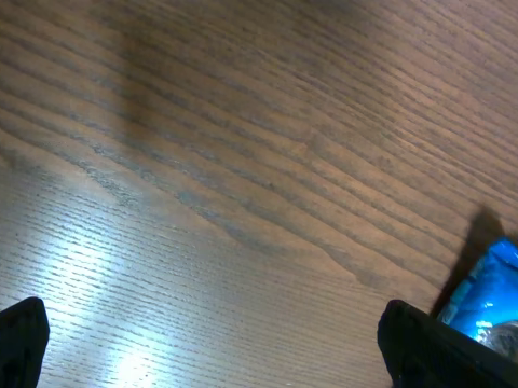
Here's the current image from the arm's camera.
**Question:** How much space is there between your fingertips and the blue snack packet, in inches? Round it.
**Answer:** 9 inches

